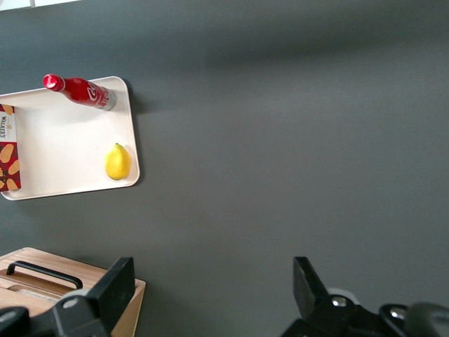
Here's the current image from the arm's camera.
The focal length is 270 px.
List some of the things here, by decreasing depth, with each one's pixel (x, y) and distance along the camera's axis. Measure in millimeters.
- white tray: [63, 144], 673 mm
- red snack box: [9, 162], 663 mm
- yellow pear: [118, 163], 620 mm
- wooden box: [38, 292], 532 mm
- red bottle: [79, 90], 526 mm

